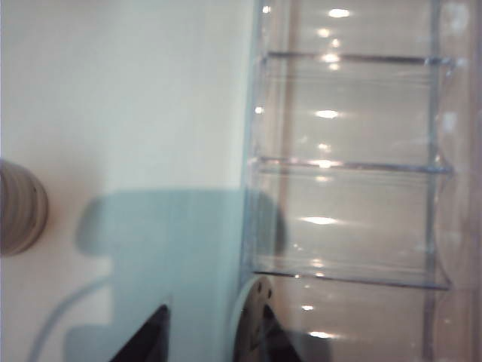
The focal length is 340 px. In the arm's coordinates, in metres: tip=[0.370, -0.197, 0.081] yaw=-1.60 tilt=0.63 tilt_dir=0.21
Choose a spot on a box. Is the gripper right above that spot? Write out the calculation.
Box: at (346, 161)
Where the gripper would land: (240, 289)
Error right in the image ≈ 0.042 m
Error up in the image ≈ 0.051 m
Image right, in the arm's axes = (cos(yaw), sin(yaw)) = (cos(-1.60), sin(-1.60)) = (-0.029, -1.000)
Image up, in the arm's axes = (-sin(yaw), cos(yaw)) = (1.000, -0.029)
Move = error right · image right + error up · image up = 0.042 · (-0.029, -1.000) + 0.051 · (1.000, -0.029) = (0.050, -0.043) m
Goal = tip + move = (0.370, -0.197) + (0.050, -0.043) = (0.420, -0.240) m
Length of the move = √(0.050² + (-0.043)²) = 0.066 m
Lined up (within 0.02 m)? 0.066 ≥ 0.02, so no
